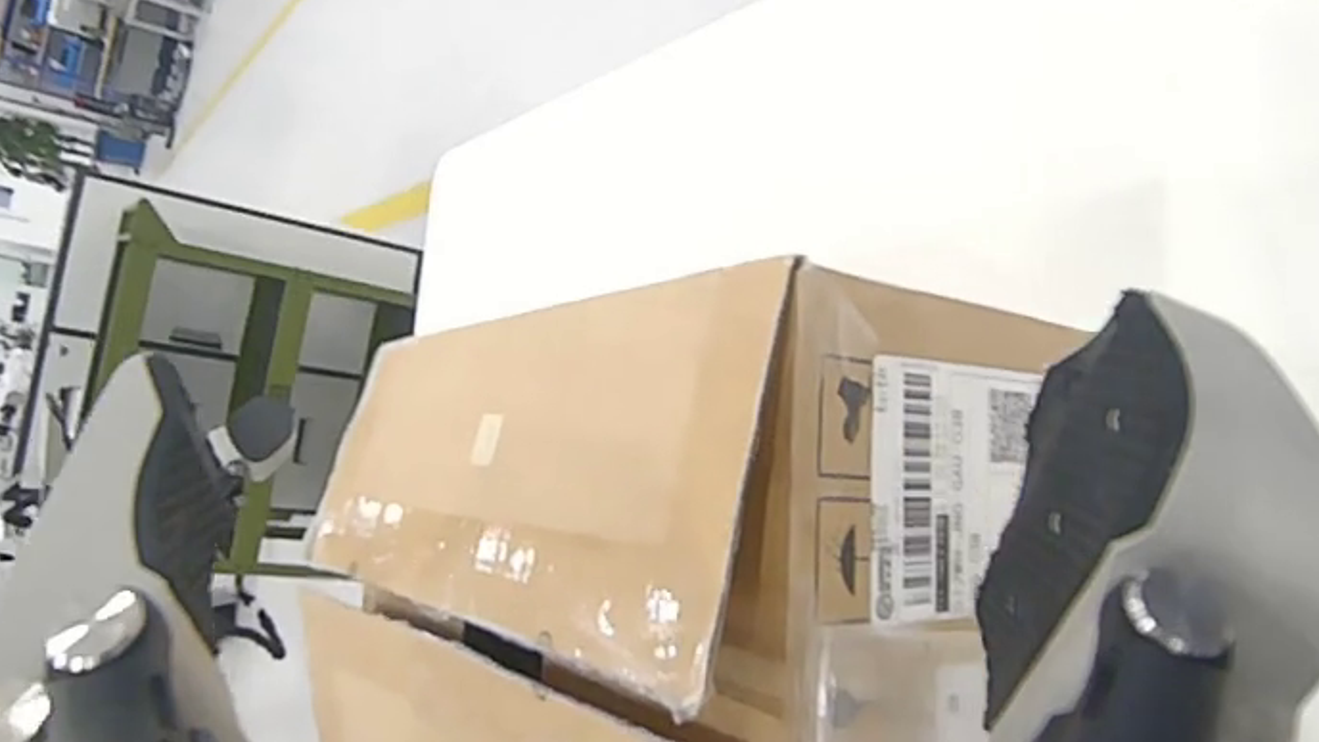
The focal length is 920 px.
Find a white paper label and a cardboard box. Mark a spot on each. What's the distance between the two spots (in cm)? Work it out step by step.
White paper label: pixel (944, 420), depth ≈ 26.8 cm
Cardboard box: pixel (602, 518), depth ≈ 27.3 cm
Gap in the image plane ≈ 10.5 cm
Depth gap = 27.3 − 26.8 = 0.5 cm
Total distance = √(gap in the image plane² + depth gap²) = √(10.5² + 0.5²) = 10.5 cm
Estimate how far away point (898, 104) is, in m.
0.433
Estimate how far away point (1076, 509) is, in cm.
8.3
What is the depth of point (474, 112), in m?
2.455
